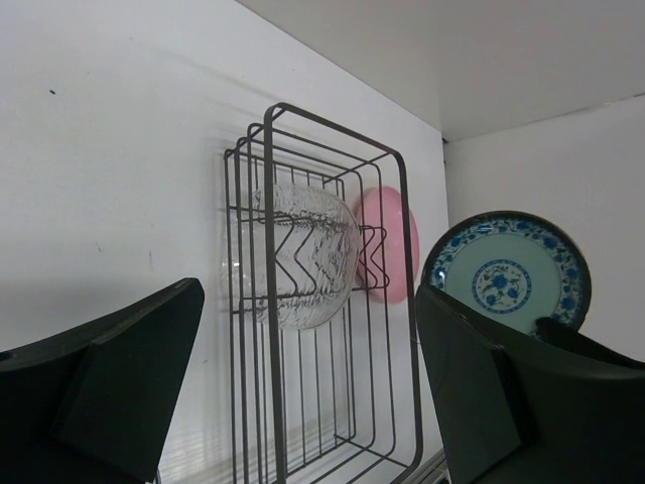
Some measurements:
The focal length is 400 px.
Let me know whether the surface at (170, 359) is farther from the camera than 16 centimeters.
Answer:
Nope.
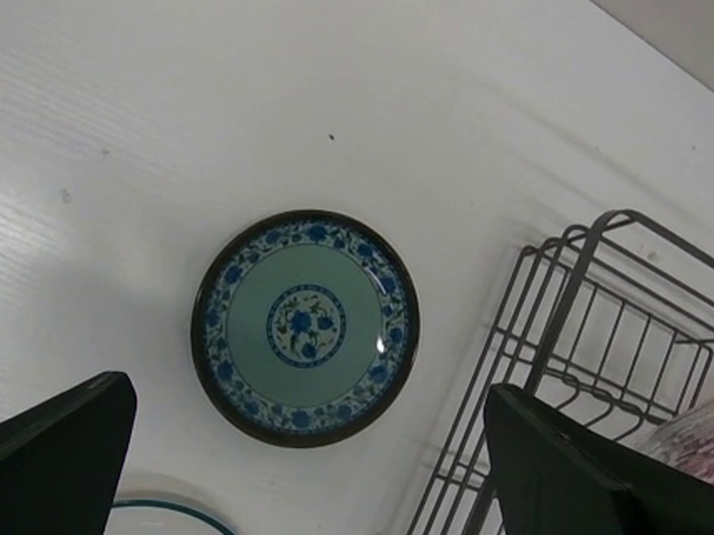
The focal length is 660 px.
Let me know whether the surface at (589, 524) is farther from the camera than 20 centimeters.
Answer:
Nope.
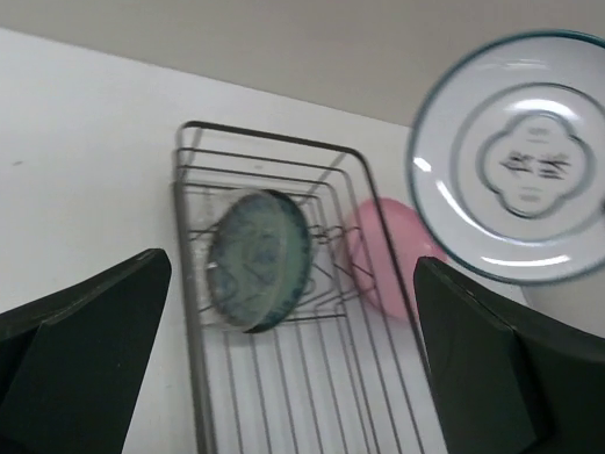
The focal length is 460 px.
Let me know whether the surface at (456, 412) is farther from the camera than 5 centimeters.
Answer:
Yep.
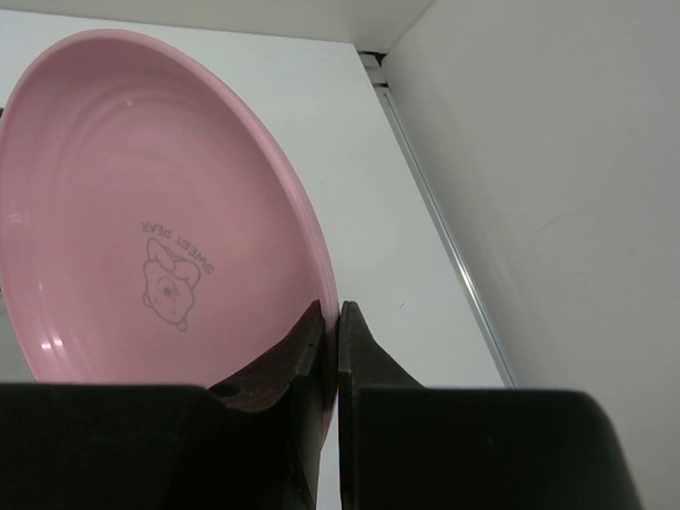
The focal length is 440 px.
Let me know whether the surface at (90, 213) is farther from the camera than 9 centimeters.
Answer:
Yep.
